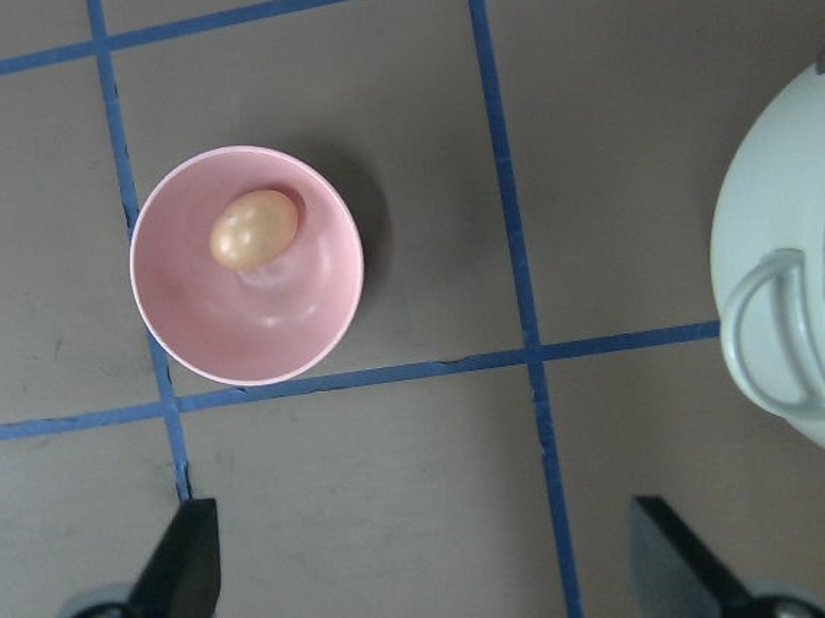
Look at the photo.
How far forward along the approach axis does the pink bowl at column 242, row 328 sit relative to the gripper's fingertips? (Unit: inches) Roughly 10.2 inches.
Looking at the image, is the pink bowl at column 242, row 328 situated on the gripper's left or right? Left.
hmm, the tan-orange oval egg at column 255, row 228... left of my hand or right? For the tan-orange oval egg at column 255, row 228, it's left.
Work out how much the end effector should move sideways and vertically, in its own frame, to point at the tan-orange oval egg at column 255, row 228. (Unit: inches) The gripper should go 3.1 inches left and 2.3 inches up.
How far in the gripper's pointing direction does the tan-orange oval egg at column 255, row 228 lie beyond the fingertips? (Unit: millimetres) Looks like 242 millimetres.
